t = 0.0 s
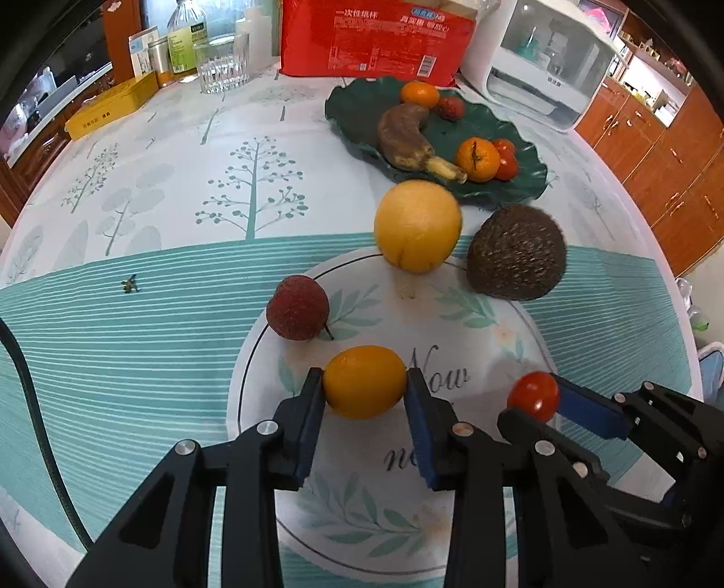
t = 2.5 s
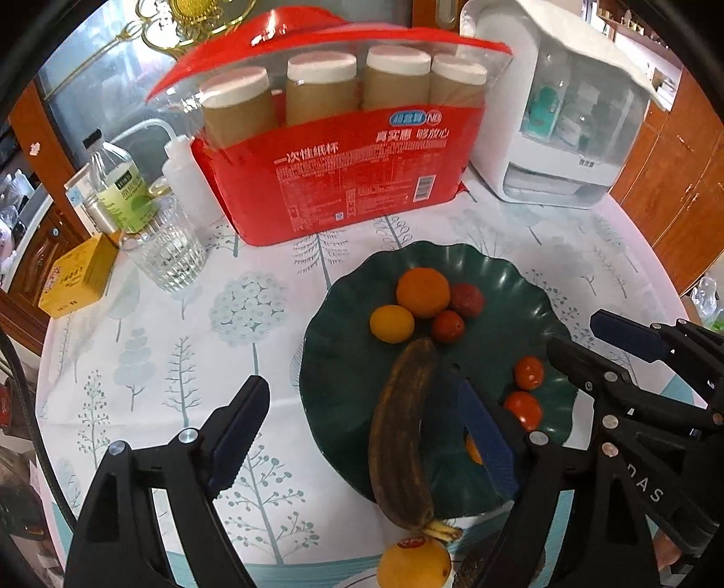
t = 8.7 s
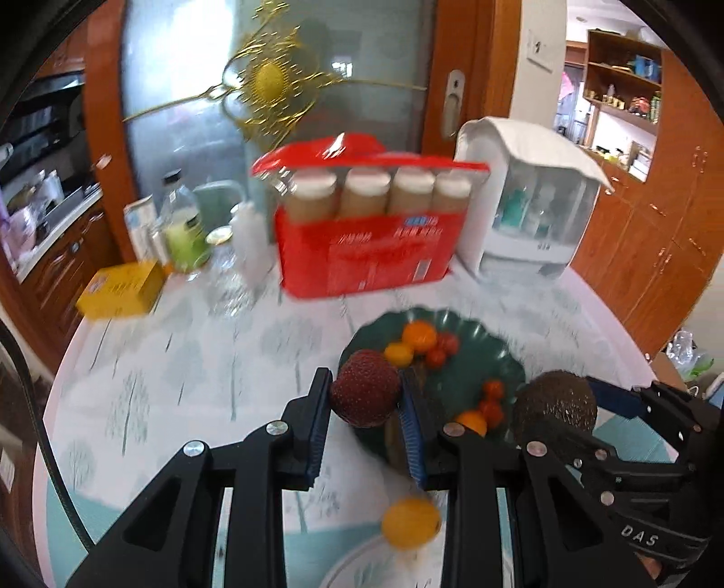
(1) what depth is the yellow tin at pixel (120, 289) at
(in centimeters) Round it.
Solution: approx. 35 cm
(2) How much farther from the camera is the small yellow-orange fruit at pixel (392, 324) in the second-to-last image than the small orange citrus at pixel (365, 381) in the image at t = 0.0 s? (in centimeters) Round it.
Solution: 11 cm
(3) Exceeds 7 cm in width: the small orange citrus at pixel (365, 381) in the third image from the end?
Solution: no
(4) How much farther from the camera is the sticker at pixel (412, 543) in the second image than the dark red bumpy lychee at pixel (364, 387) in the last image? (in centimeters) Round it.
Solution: 4 cm
